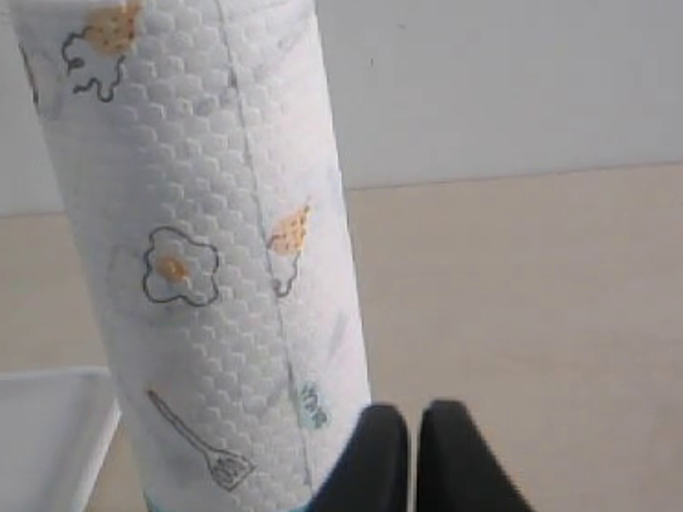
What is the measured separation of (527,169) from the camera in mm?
697

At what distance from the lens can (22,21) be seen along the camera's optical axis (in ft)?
0.765

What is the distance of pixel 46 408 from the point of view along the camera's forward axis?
497 millimetres

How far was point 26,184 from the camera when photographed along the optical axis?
73.1 centimetres

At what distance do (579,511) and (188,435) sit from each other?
190mm

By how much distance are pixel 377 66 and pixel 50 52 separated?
1.478ft

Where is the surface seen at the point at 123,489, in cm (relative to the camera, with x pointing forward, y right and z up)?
(43.6, -10.0, -10.8)

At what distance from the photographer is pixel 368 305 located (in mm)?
556

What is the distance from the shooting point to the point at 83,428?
47.7cm

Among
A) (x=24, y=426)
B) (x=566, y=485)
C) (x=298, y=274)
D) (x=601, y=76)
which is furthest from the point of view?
(x=601, y=76)

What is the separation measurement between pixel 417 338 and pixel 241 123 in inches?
11.77

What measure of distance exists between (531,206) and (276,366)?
419 mm

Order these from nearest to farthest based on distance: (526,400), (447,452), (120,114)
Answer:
(447,452), (120,114), (526,400)

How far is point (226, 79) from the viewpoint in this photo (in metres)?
0.231

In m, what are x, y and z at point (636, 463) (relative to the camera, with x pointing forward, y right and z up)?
(0.405, 0.133, -0.094)

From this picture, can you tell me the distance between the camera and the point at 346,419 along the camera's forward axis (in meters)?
0.294

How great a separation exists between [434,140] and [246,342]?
0.452 m

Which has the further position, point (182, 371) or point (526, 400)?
point (526, 400)

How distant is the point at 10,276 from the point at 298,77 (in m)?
0.461

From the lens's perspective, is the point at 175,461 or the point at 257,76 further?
the point at 175,461

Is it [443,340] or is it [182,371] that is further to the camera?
[443,340]

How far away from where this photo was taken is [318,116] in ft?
0.846

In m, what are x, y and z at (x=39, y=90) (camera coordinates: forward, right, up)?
(0.242, -0.078, 0.043)
